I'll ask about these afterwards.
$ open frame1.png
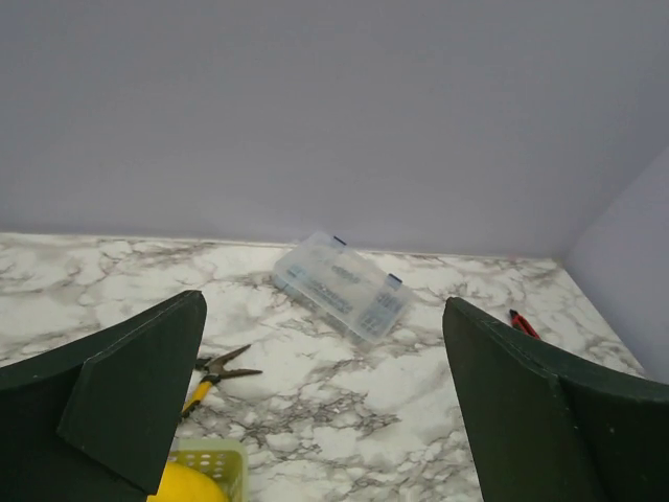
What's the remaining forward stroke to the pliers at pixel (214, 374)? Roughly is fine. ~0.13 metres.
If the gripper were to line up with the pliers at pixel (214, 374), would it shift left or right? Left.
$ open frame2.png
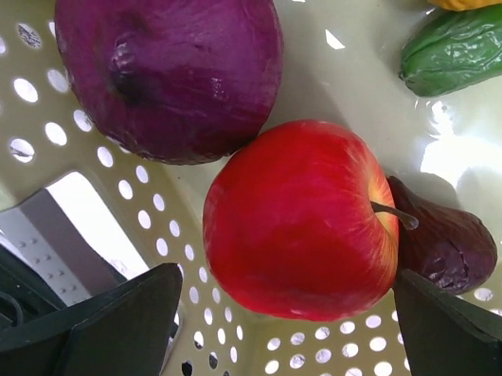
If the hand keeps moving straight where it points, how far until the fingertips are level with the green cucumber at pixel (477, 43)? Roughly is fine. ~0.05 metres.
